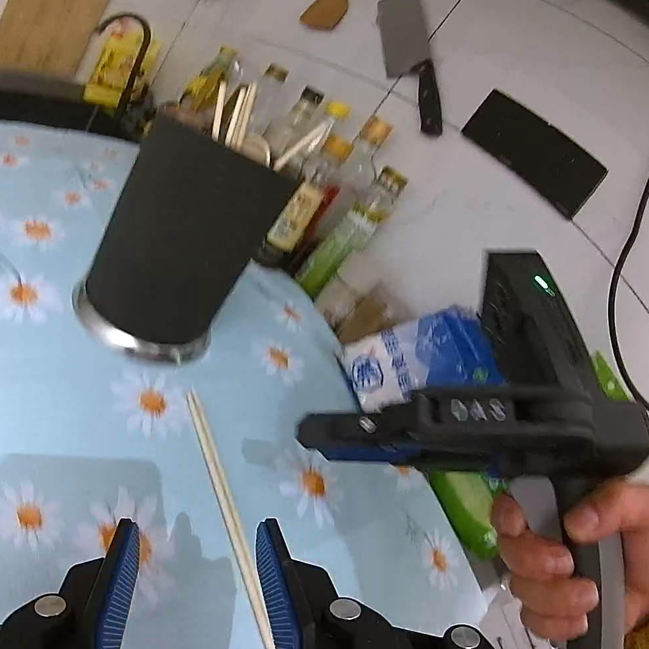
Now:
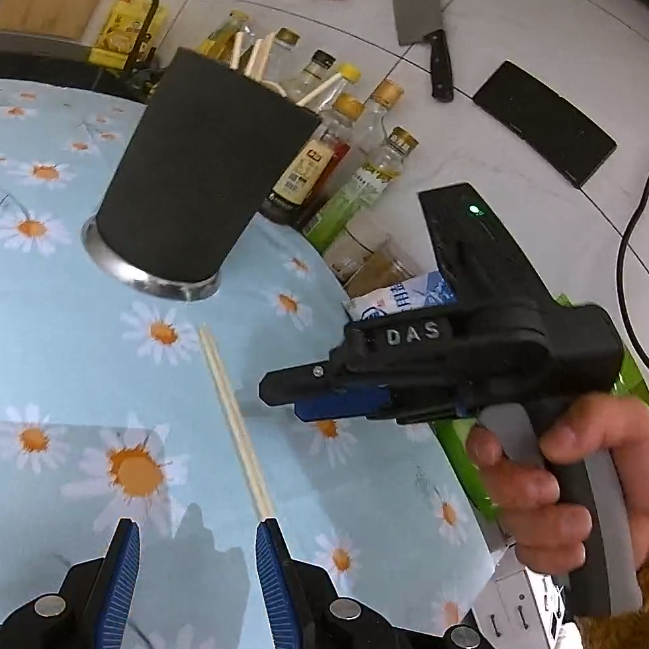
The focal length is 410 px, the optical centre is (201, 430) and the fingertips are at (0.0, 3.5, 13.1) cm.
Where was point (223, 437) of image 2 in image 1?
[210, 503]
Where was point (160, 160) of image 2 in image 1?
[144, 230]
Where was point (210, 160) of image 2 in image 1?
[194, 230]
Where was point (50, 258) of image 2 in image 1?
[42, 326]
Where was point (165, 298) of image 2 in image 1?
[155, 364]
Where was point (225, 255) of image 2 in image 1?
[213, 318]
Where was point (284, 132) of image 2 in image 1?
[266, 199]
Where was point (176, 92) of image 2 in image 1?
[160, 161]
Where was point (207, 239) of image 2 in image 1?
[194, 305]
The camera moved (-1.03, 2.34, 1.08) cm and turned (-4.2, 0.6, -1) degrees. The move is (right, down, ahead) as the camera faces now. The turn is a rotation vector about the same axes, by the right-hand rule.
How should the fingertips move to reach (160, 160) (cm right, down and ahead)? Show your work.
In image 1: (144, 230)
Lens distortion: too large to triangulate
Depth ≈ 21.2 cm
Right of the camera ≈ -2.5 cm
Down from the camera ≈ -16.7 cm
Offset = (right, down, depth) - fingertips = (-2.5, -16.7, 21.2) - (0.0, 3.5, 13.1) = (-2.5, -20.2, 8.1) cm
Is that point where the fingertips would close? no
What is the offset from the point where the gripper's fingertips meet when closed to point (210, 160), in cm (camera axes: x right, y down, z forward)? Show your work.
In image 1: (194, 230)
Lens distortion: too large to triangulate
Depth ≈ 20.4 cm
Right of the camera ≈ 0.5 cm
Down from the camera ≈ -16.0 cm
Offset = (right, down, depth) - fingertips = (0.5, -16.0, 20.4) - (0.0, 3.5, 13.1) = (0.5, -19.5, 7.3) cm
Is that point where the fingertips would close? no
